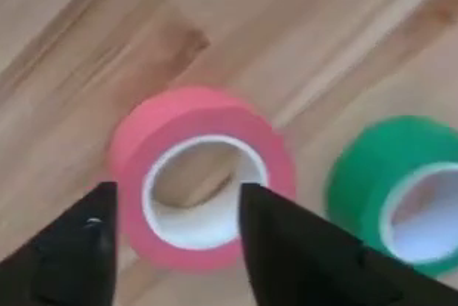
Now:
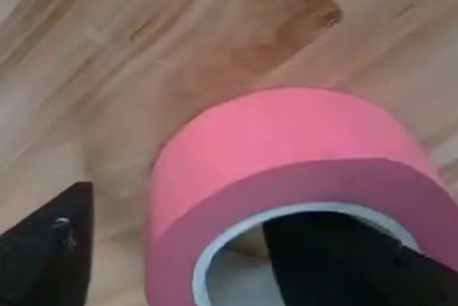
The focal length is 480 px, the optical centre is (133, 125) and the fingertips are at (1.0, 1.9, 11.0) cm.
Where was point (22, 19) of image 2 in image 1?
[30, 52]
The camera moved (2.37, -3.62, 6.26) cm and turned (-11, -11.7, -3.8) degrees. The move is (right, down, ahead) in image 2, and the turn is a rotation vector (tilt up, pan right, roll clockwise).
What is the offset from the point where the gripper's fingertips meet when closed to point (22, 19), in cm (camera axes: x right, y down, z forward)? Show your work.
Same point in image 1: (30, 52)
Lens distortion: small
Corrected for the turn = (30, 52) rotated by (11, 11.7, 3.8) degrees = (135, -48)
Parallax in x = 135 - 22 = 113 px
Pixels from centre = 135 - 133 = 2 px
Depth = (focal length * move right - pixels from centre * move ahead) / parallax = (480 * 2.37 - 2 * 6.26) / 113 = (1137.6 - 12.52) / 113 = 1125.08 / 113 = 10.0 cm
Right of the camera = (x - centre x) * depth / focal length = (22 - 133) * 10.0 / 480 = -2.3 cm
Down from the camera = (y - centre y) * depth / focal length = (19 - 125) * 10.0 / 480 = -2.2 cm
Offset = (right, down, depth) - fingertips = (-2.3, -2.2, 10.0) - (1.0, 1.9, 11.0) = (-3.3, -4.1, -1.0) cm
If I closed now, would that point be between the fingertips? no
